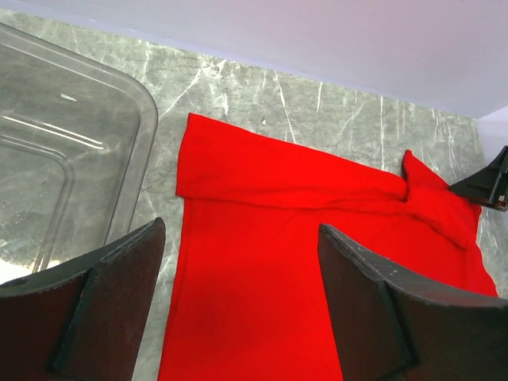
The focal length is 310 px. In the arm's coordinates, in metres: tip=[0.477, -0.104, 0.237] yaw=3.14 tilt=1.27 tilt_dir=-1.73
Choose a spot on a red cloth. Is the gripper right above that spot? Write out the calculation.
Red cloth: pixel (249, 319)
Going straight down, the gripper lands at: (155, 270)
Offset right in the image: about 0.115 m
Offset up in the image: about -0.050 m
Image right, in the arm's axes = (cos(yaw), sin(yaw)) = (cos(3.14), sin(3.14)) = (-1.000, 0.002)
Image up, in the arm's axes = (-sin(yaw), cos(yaw)) = (-0.002, -1.000)
Move = offset right * image right + offset up * image up = 0.115 * (-1.000, 0.002) + (-0.050) * (-0.002, -1.000) = (-0.115, 0.050) m
Target = tip + move = (0.477, -0.104) + (-0.115, 0.050) = (0.362, -0.054) m
Distance to move = sqrt((-0.115)^2 + 0.050^2) = 0.125 m
Lined up (within 0.02 m)? 0.125 >= 0.02, so no
